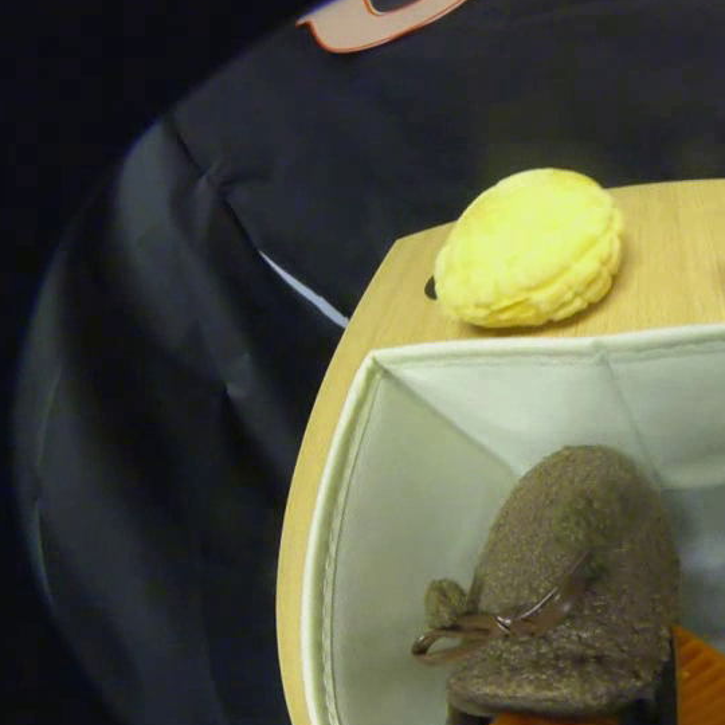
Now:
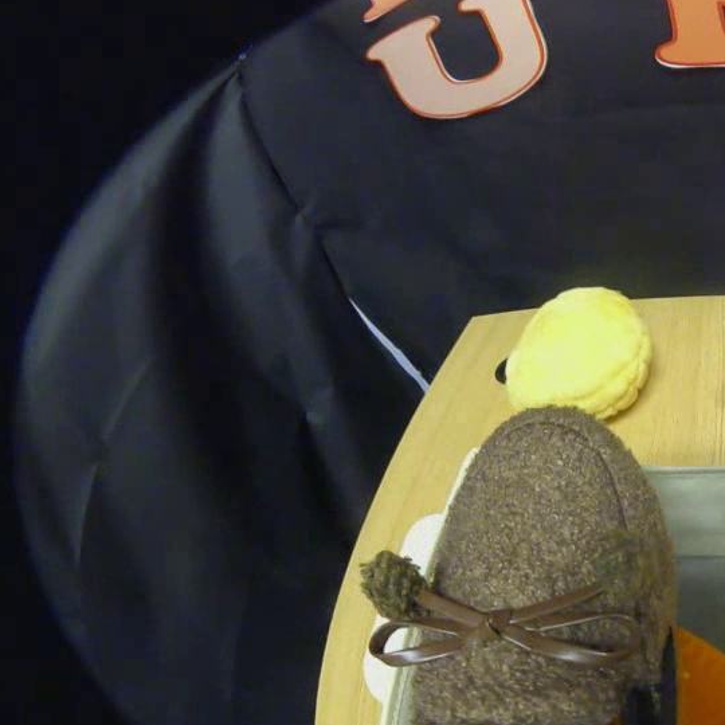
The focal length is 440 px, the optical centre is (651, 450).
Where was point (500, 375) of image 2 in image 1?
[430, 290]
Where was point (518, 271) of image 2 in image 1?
[446, 187]
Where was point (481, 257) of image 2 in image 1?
[401, 174]
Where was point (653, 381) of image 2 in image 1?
[629, 267]
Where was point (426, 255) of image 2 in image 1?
[340, 185]
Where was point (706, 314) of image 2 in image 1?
[680, 197]
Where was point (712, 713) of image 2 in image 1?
on the gripper
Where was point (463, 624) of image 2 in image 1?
on the gripper
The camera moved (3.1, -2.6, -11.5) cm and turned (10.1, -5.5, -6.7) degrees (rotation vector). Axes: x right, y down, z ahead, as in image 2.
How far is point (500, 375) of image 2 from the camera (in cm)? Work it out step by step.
Same point in image 1: (430, 290)
Lens distortion: too large to triangulate
Depth by eye ~ 57.0 cm
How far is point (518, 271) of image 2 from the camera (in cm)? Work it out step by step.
Same point in image 1: (446, 187)
Lens distortion: too large to triangulate
Depth by eye ~ 68.7 cm
